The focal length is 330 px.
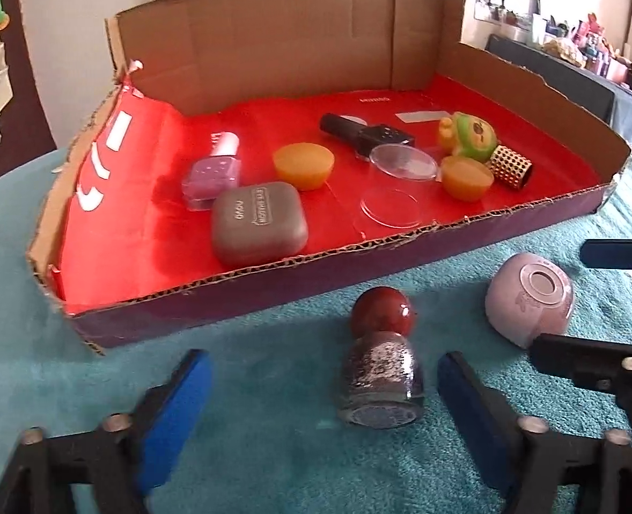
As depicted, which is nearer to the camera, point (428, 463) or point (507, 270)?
point (428, 463)

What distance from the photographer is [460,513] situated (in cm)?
8.4

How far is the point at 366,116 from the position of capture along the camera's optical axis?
299 millimetres

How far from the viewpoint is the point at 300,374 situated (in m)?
0.13

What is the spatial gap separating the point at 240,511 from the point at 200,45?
347 millimetres

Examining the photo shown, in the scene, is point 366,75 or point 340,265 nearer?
point 340,265

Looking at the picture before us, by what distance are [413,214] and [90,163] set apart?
0.19 m

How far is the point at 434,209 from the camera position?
0.635 ft

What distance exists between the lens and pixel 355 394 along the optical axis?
3.94 inches

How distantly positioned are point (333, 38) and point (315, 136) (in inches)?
5.33

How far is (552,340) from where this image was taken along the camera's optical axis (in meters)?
0.10

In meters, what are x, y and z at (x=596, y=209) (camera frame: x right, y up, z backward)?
(0.228, 0.041, -0.196)

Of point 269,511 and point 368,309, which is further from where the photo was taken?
point 368,309

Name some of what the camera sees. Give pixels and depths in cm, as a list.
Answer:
- shallow cardboard box [325, 257]: 11.6 cm
- red ball cap [383, 311]: 12.4 cm

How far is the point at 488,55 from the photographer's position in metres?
0.26

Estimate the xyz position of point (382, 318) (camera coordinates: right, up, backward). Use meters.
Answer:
(0.025, -0.023, -0.123)

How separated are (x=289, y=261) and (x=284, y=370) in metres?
0.05

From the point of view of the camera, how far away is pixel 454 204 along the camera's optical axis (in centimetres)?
19.7
